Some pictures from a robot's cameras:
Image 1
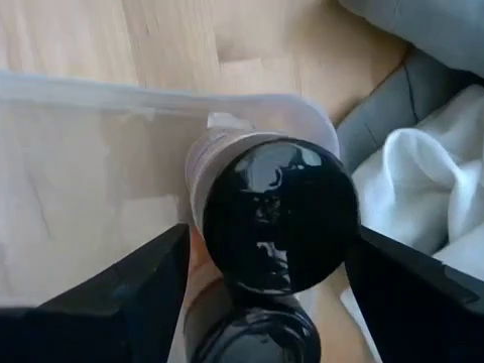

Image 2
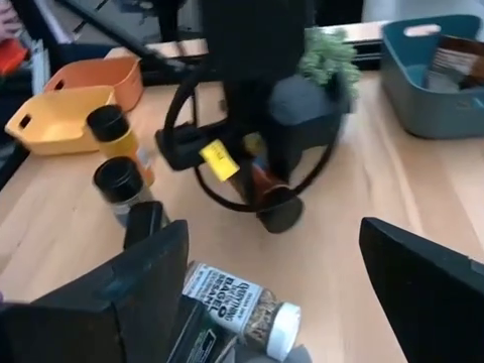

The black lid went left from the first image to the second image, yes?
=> yes
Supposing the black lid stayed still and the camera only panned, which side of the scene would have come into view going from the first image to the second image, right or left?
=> right
